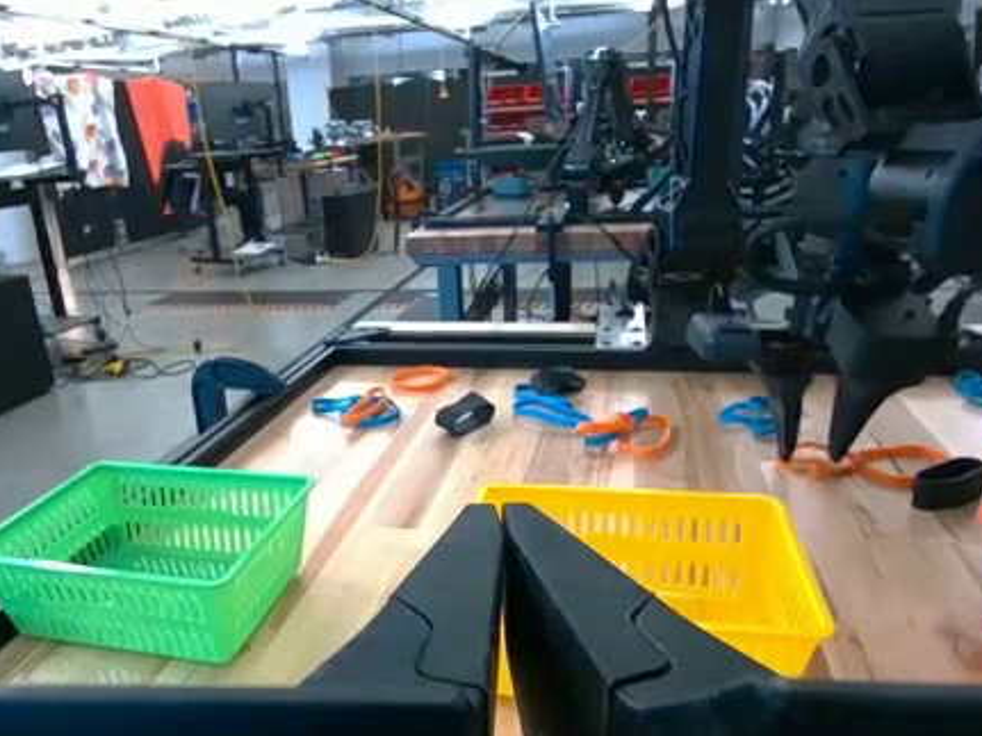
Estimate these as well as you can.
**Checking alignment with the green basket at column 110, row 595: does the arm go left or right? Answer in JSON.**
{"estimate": "left"}

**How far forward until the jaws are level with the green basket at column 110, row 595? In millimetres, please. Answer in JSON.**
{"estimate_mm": 210}

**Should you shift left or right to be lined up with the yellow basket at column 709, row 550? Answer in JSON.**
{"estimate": "right"}

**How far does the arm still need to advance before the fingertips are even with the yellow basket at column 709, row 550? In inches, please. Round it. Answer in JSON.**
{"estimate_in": 9}

